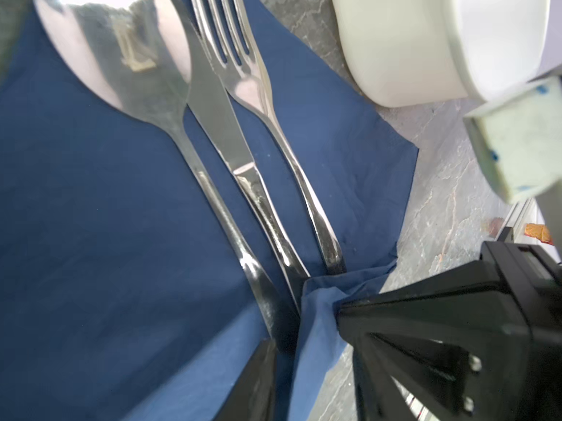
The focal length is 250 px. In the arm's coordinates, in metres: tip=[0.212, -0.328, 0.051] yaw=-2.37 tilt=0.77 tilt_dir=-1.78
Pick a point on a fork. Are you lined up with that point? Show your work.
Fork: pixel (241, 71)
Spot straight below the gripper: (262, 320)
Gap right in the picture ≈ -0.010 m
Gap up in the picture ≈ 0.107 m
Picture right, in the arm's axes = (cos(yaw), sin(yaw)) = (cos(-2.37), sin(-2.37)) = (-0.717, -0.697)
Picture up, in the arm's axes = (-sin(yaw), cos(yaw)) = (0.697, -0.717)
Move = gap right · picture right + gap up · picture up = -0.010 · (-0.717, -0.697) + 0.107 · (0.697, -0.717) = (0.082, -0.070) m
New position = tip + move = (0.212, -0.328) + (0.082, -0.070) = (0.294, -0.398) m
Distance to move = √(0.082² + (-0.070)²) = 0.108 m
Lined up (within 0.02 m)? 0.108 ≥ 0.02, so no
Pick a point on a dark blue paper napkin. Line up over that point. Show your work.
Dark blue paper napkin: pixel (110, 328)
Spot straight below the gripper: (262, 320)
Gap right in the picture ≈ -0.058 m
Gap up in the picture ≈ 0.015 m, ignoring height (the point only appears below the landing spot because of the viewpoint)
Picture right, in the arm's axes = (cos(yaw), sin(yaw)) = (cos(-2.37), sin(-2.37)) = (-0.717, -0.697)
Picture up, in the arm's axes = (-sin(yaw), cos(yaw)) = (0.697, -0.717)
Move = gap right · picture right + gap up · picture up = -0.058 · (-0.717, -0.697) + 0.015 · (0.697, -0.717) = (0.052, 0.030) m
New position = tip + move = (0.212, -0.328) + (0.052, 0.030) = (0.264, -0.298) m
Distance to move = √(0.052² + 0.030²) = 0.060 m
Already lined up (within 0.02 m)? 0.060 ≥ 0.02, so no
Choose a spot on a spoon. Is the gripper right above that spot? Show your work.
Spoon: pixel (120, 41)
Spot straight below the gripper: (262, 320)
Gap right in the picture ≈ -0.051 m
Gap up in the picture ≈ 0.104 m
Picture right, in the arm's axes = (cos(yaw), sin(yaw)) = (cos(-2.37), sin(-2.37)) = (-0.717, -0.697)
Picture up, in the arm's axes = (-sin(yaw), cos(yaw)) = (0.697, -0.717)
Move = gap right · picture right + gap up · picture up = -0.051 · (-0.717, -0.697) + 0.104 · (0.697, -0.717) = (0.109, -0.039) m
New position = tip + move = (0.212, -0.328) + (0.109, -0.039) = (0.321, -0.367) m
Distance to move = √(0.109² + (-0.039)²) = 0.116 m
Lined up (within 0.02 m)? 0.116 ≥ 0.02, so no
